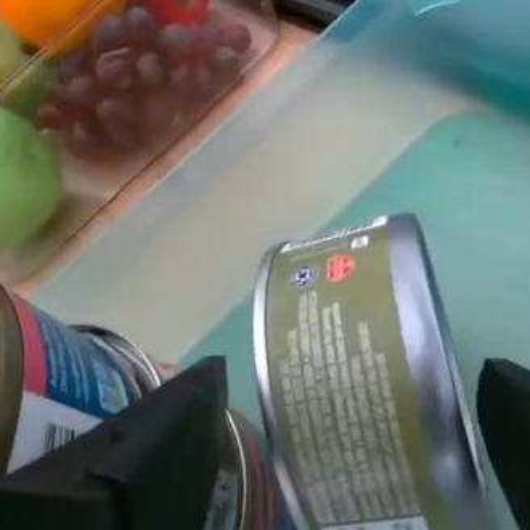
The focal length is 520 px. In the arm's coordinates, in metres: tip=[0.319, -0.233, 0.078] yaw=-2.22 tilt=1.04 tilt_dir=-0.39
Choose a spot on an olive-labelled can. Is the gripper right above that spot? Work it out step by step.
Olive-labelled can: at (363, 383)
Where the gripper would land: (351, 379)
Offset right in the image ≈ 0.005 m
Offset up in the image ≈ -0.007 m
Image right, in the arm's axes = (cos(yaw), sin(yaw)) = (cos(-2.22), sin(-2.22)) = (-0.605, -0.797)
Image up, in the arm's axes = (-sin(yaw), cos(yaw)) = (0.797, -0.605)
Move = offset right × image right + offset up × image up = 0.005 × (-0.605, -0.797) + (-0.007) × (0.797, -0.605) = (-0.009, 0.000) m
Goal = tip + move = (0.319, -0.233) + (-0.009, 0.000) = (0.310, -0.233) m
Length of the move = √((-0.009)² + 0.000²) = 0.009 m
Lined up (within 0.02 m)? 0.009 < 0.02, so yes
